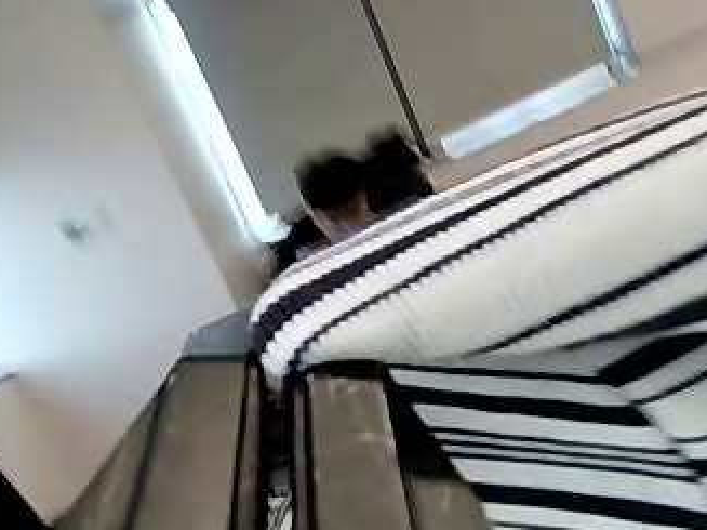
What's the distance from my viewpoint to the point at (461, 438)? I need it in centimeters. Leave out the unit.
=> 10.9
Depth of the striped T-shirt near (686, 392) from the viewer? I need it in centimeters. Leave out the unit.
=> 11.1
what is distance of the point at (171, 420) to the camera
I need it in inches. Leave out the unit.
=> 2.6
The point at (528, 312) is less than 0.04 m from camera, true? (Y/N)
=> N.
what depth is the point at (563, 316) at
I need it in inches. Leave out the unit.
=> 3.2
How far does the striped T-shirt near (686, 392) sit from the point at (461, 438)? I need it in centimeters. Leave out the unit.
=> 3.7
